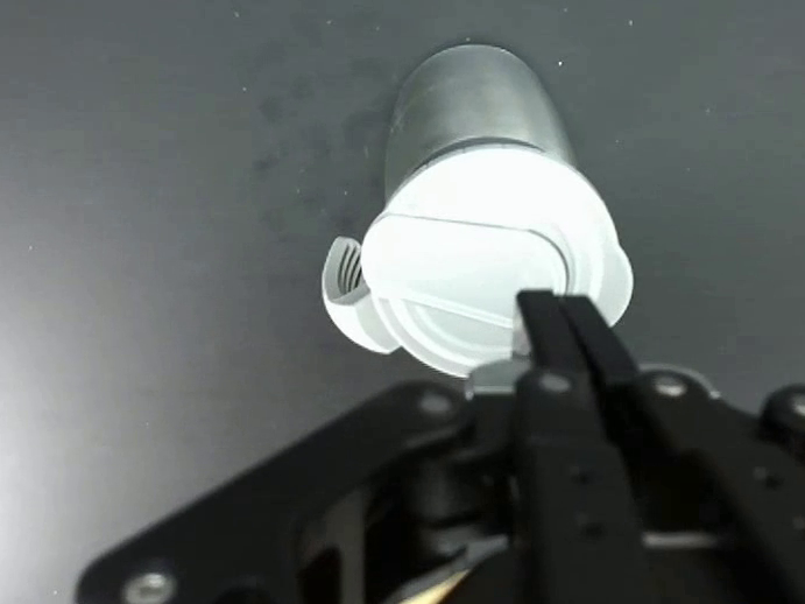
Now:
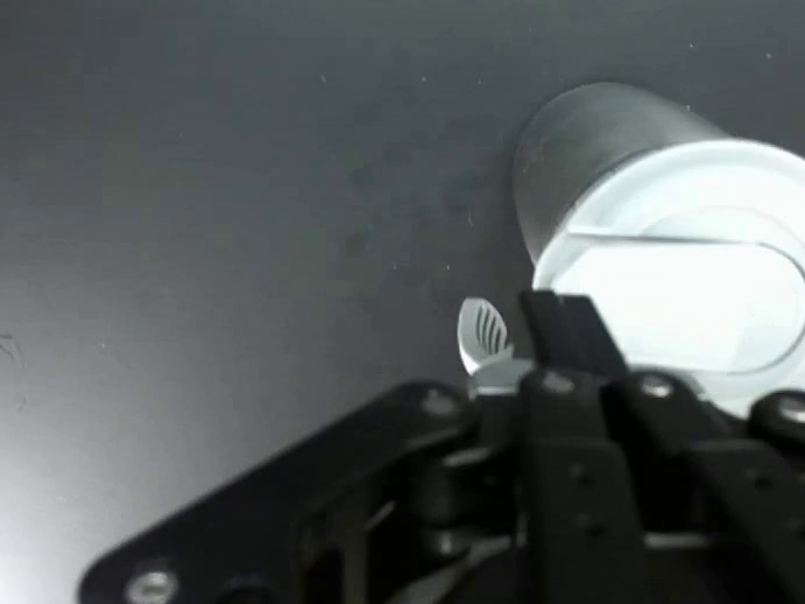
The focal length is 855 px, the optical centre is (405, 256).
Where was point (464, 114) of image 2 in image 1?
[363, 57]
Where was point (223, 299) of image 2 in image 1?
[141, 212]
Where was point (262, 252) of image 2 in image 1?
[178, 172]
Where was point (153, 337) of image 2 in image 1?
[77, 244]
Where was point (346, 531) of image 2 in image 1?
on the gripper
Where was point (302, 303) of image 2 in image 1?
[214, 219]
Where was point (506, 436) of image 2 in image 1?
on the gripper
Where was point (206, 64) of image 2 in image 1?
out of view
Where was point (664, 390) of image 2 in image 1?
on the gripper
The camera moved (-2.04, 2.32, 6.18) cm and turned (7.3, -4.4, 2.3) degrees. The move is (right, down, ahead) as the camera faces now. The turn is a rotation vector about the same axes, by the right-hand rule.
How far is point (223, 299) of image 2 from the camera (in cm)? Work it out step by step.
In image 1: (141, 212)
Lens distortion: small
Without the rotation = (141, 212) rotated by (-7.3, 4.4, -2.3) degrees = (212, 330)
Shift in y = 330 - 299 = 31 px
Pixels from centre = 330 - 256 = 74 px
Depth = (focal length * move down - pixels from centre * move ahead) / shift = (855 * 2.32 - 74 * 6.18) / 31 = (1983.6 - 457.32) / 31 = 1526.28 / 31 = 49.2 cm
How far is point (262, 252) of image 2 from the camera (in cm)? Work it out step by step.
In image 1: (178, 172)
Lens distortion: small
Without the rotation = (178, 172) rotated by (-7.3, 4.4, -2.3) degrees = (247, 289)
Shift in y = 289 - 252 = 37 px
Pixels from centre = 289 - 256 = 33 px
Depth = (focal length * move down - pixels from centre * move ahead) / shift = (855 * 2.32 - 33 * 6.18) / 37 = (1983.6 - 203.94) / 37 = 1779.66 / 37 = 48.1 cm
